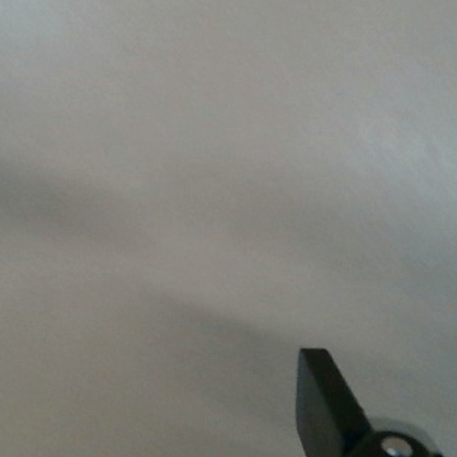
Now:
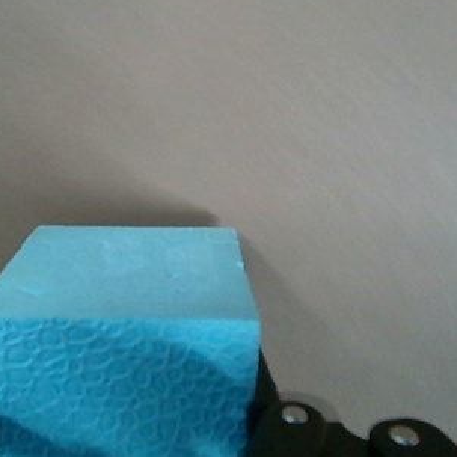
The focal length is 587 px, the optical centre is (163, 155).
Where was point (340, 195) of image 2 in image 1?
out of view
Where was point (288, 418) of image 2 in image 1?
on the gripper
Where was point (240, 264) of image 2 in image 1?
out of view
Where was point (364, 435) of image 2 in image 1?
on the gripper
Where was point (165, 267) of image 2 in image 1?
out of view
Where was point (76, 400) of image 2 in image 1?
out of view
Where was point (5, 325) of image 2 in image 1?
out of view
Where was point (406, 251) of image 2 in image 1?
out of view
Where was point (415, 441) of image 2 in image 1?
on the gripper
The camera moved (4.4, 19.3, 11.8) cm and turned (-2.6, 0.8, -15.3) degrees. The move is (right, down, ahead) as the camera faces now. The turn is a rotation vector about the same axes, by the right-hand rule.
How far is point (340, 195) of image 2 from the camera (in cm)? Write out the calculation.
Match in image 1: out of view, so can't triangulate
Estimated depth ≈ 18.1 cm
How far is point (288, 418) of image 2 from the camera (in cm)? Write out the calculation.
Match in image 1: it moves with the camera, so can't triangulate
Estimated depth ≈ 11.3 cm
